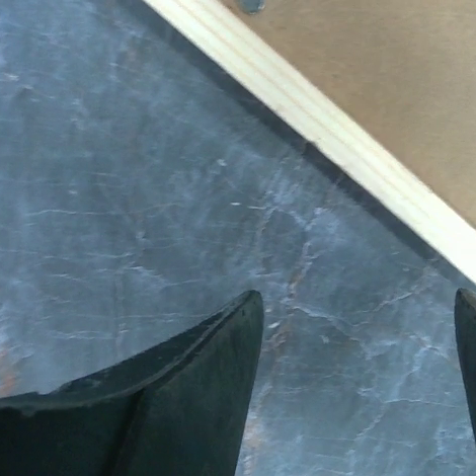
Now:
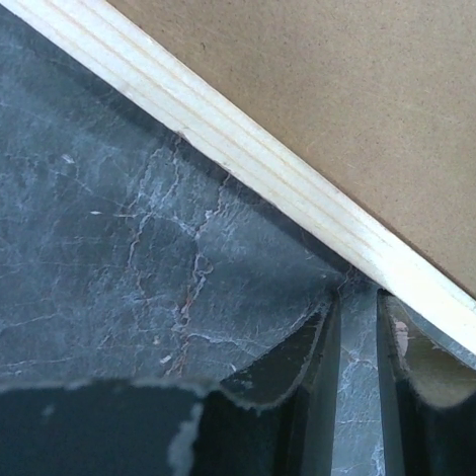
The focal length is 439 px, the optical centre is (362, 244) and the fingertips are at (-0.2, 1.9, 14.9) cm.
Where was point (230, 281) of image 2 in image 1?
[329, 266]
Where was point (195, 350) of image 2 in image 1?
[297, 321]
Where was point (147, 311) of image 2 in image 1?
[264, 284]
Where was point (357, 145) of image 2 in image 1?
[451, 156]
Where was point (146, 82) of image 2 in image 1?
[293, 105]
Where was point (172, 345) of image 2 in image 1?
[280, 314]
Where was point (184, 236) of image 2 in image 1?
[298, 227]
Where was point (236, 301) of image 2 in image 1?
[333, 283]
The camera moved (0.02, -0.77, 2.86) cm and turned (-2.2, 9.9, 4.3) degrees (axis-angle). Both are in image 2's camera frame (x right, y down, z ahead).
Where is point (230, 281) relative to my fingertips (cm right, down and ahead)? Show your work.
Match in image 1: (329, 266)
Lens distortion: small
Without the rotation = (329, 266) rotated by (2.2, -9.9, -4.3) degrees = (252, 255)
Parallax in y = 255 - 281 = -26 px
Pixels from centre = 255 - 244 = 11 px
Depth = (focal length * move down - pixels from centre * move ahead) / parallax = (439 * (-0.77) - 11 * 2.86) / (-26) = (-338.03 - 31.46) / (-26) = -369.49 / (-26) = 14.2 cm
Right of the camera = (x - centre x) * depth / focal length = (230 - 362) * 14.2 / 439 = -4.3 cm
Down from the camera = (y - centre y) * depth / focal length = (281 - 244) * 14.2 / 439 = 1.2 cm
Offset = (right, down, depth) - fingertips = (-4.3, 1.2, 14.2) - (-0.2, 1.9, 14.9) = (-4.1, -0.7, -0.7) cm
Between the fingers? maybe
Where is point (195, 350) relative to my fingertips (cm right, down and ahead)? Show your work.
Match in image 1: (297, 321)
Lens distortion: small
Without the rotation = (297, 321) rotated by (2.2, -9.9, -4.3) degrees = (223, 314)
Parallax in y = 314 - 350 = -36 px
Pixels from centre = 314 - 244 = 70 px
Depth = (focal length * move down - pixels from centre * move ahead) / parallax = (439 * (-0.77) - 70 * 2.86) / (-36) = (-338.03 - 200.2) / (-36) = -538.23 / (-36) = 15.0 cm
Right of the camera = (x - centre x) * depth / focal length = (195 - 362) * 15.0 / 439 = -5.7 cm
Down from the camera = (y - centre y) * depth / focal length = (350 - 244) * 15.0 / 439 = 3.6 cm
Offset = (right, down, depth) - fingertips = (-5.7, 3.6, 15.0) - (-0.2, 1.9, 14.9) = (-5.5, 1.7, 0.1) cm
Between the fingers? no
